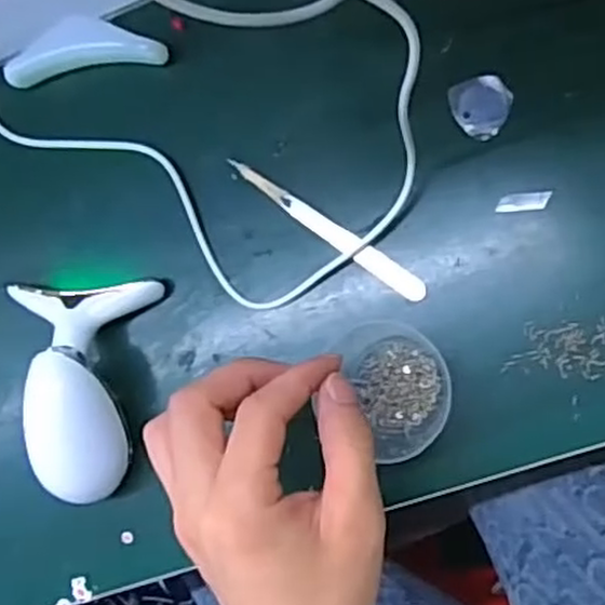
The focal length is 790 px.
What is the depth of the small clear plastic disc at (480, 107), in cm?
40.0
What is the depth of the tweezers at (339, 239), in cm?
41.1
